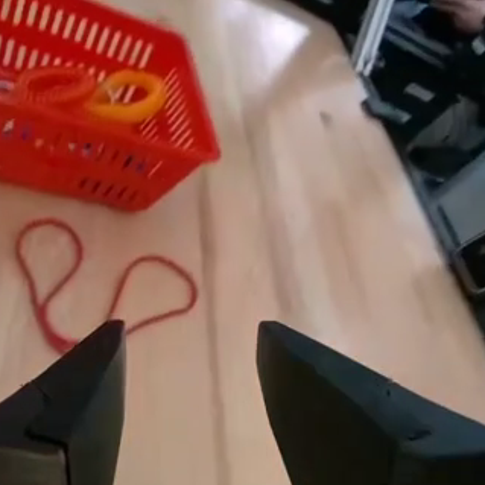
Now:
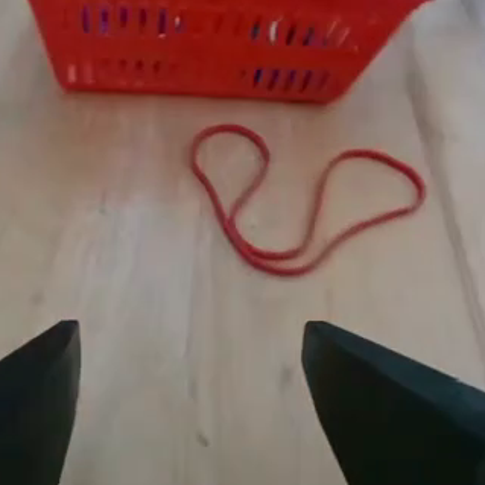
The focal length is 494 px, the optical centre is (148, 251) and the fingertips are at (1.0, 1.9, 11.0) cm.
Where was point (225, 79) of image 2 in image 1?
[55, 181]
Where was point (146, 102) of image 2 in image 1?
out of view
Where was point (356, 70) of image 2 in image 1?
[160, 193]
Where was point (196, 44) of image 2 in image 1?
[34, 152]
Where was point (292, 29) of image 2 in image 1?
[114, 157]
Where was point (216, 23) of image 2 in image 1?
[53, 141]
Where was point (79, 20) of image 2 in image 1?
out of view
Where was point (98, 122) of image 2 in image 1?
out of view
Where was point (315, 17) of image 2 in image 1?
[133, 153]
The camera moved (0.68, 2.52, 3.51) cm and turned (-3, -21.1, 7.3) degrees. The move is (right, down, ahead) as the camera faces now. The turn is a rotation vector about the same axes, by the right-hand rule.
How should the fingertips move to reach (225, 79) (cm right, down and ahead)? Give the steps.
In image 1: (55, 181)
Lens distortion: small
Corrected for the turn = (55, 181) rotated by (3, 21.1, -7.3) degrees = (229, 155)
Shift in y = 155 − 79 = 76 px
Pixels from centre = 155 − 251 = -96 px
Depth = (focal length × move down − pixels from centre × move ahead) / shift = (494 × 2.52 − (-96) × 3.51) / 76 = (1244.88 − (-336.96)) / 76 = 1581.84 / 76 = 20.8 cm
Right of the camera = (x − centre x) × depth / focal length = (225 − 148) × 20.8 / 494 = 3.2 cm
Down from the camera = (y − centre y) × depth / focal length = (79 − 251) × 20.8 / 494 = -7.2 cm
Offset = (right, down, depth) − fingertips = (3.2, -7.2, 20.8) − (1.0, 1.9, 11.0) = (2.2, -9.1, 9.8) cm
Between the fingers? no
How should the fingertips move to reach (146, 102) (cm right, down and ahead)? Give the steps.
In image 1: out of view, so can't triangulate
Depth ≈ 21.6 cm
Right of the camera = (x − centre x) × depth / focal length = (146 − 148) × 21.6 / 494 = -0.1 cm
Down from the camera = (y − centre y) × depth / focal length = (102 − 251) × 21.6 / 494 = -6.5 cm
Offset = (right, down, depth) − fingertips = (-0.1, -6.5, 21.6) − (1.0, 1.9, 11.0) = (-1.1, -8.4, 10.6) cm
Between the fingers? no
